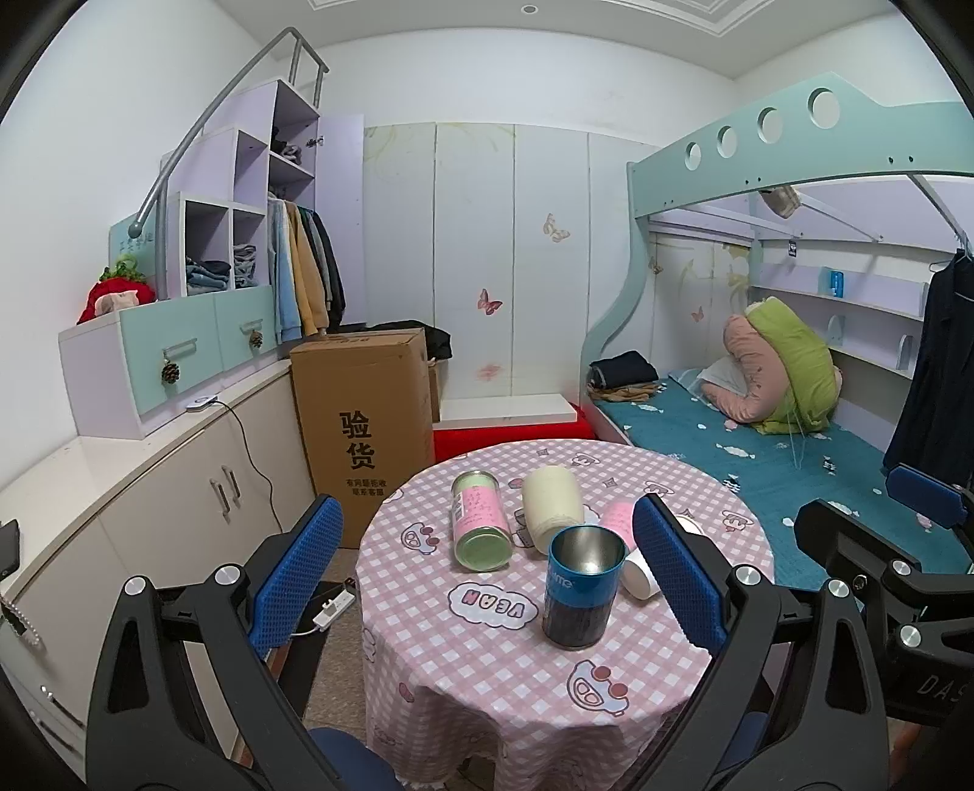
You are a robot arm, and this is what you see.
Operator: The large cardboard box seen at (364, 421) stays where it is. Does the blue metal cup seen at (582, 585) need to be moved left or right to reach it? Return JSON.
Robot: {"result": "left"}
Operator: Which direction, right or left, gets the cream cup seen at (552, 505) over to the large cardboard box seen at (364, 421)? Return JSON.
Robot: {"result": "left"}
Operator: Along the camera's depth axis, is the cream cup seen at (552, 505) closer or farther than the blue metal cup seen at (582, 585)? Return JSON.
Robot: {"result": "farther"}
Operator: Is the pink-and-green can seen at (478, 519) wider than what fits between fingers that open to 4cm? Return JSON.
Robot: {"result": true}
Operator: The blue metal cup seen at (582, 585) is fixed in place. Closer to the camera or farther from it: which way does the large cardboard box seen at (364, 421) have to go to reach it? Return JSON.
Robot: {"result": "closer"}
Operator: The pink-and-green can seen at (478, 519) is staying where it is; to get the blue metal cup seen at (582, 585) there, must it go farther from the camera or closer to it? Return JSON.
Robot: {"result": "farther"}
